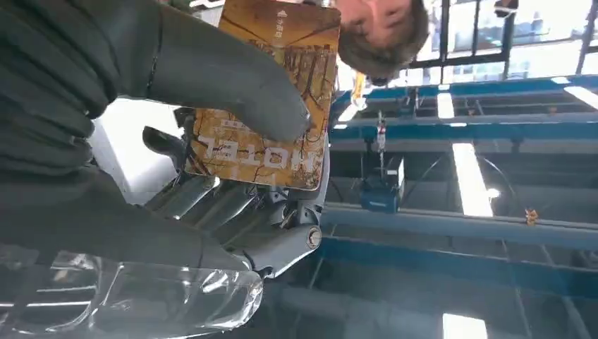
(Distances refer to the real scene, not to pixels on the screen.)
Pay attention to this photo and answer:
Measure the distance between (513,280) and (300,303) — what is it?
4.319 feet

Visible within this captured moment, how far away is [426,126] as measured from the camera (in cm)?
365.2

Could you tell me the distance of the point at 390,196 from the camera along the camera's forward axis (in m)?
2.16

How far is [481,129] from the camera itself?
3.46 metres

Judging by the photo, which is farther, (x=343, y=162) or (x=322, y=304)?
(x=343, y=162)

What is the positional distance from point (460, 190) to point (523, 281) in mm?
953

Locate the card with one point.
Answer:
(316, 83)

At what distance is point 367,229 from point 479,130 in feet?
6.59

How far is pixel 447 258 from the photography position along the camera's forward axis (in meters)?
1.94

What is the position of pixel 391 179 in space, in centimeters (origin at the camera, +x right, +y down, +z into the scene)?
(65.0, 5.2, 215.1)

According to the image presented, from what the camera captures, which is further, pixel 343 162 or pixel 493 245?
pixel 343 162

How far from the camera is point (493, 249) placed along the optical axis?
7.284 ft

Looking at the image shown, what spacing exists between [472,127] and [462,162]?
0.71 meters

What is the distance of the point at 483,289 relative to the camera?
1932 millimetres

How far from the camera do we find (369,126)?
3.99 meters

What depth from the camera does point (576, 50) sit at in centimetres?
352.8

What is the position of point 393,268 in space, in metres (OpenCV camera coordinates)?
(0.663, 0.677, 2.138)

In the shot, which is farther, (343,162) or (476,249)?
(343,162)
